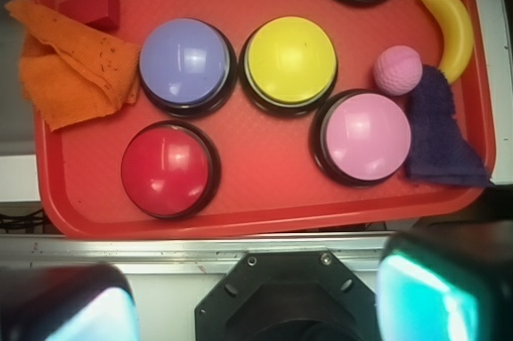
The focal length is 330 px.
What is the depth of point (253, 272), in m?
0.26
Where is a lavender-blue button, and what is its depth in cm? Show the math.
Pixel: (186, 64)
Endpoints: (185, 19), (185, 111)
Apparent size = 111 - 19 = 92 px
Actual size ≈ 7.5 cm
Depth = focal length × actual size / apparent size = 330 × 7.5 / 92 = 26.9 cm
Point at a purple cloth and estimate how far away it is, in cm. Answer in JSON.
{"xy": [437, 134], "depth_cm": 28.9}
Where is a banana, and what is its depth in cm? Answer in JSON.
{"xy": [451, 30], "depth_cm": 29.3}
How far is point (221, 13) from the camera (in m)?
0.31
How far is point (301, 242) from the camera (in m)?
0.29
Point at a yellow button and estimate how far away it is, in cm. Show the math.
Pixel: (290, 64)
Endpoints: (283, 17), (295, 114)
Apparent size = √((295 - 283)² + (114 - 17)²) = 98 px
Actual size ≈ 7.9 cm
Depth = focal length × actual size / apparent size = 330 × 7.9 / 98 = 26.6 cm
